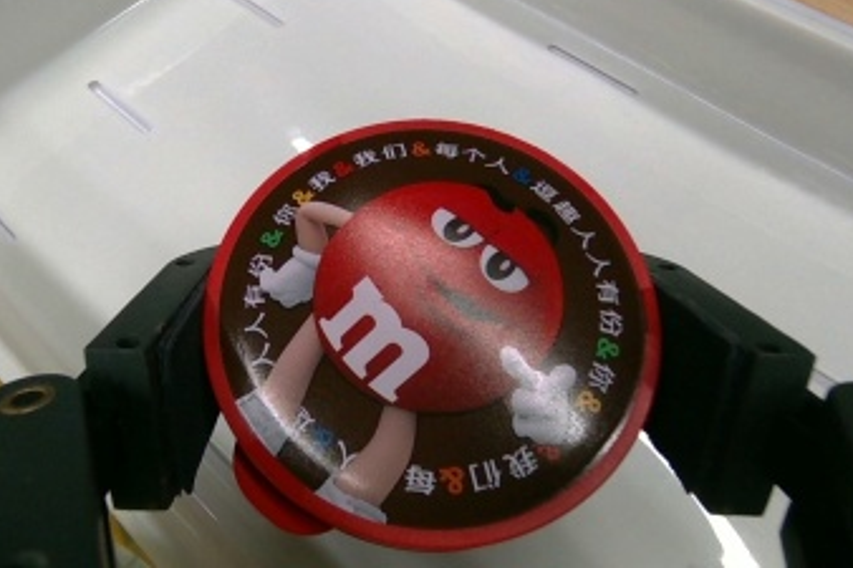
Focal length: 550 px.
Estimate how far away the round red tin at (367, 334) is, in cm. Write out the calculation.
Actual size ≈ 6.5 cm
Opposite edges: (205, 334), (657, 334)
Size in the image = 657 - 205 = 452 px
Depth = focal length * actual size / size in the image = 550 * 6.5 / 452 = 7.9 cm
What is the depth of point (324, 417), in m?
0.075
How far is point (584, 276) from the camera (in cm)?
8.2
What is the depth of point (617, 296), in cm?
8.1
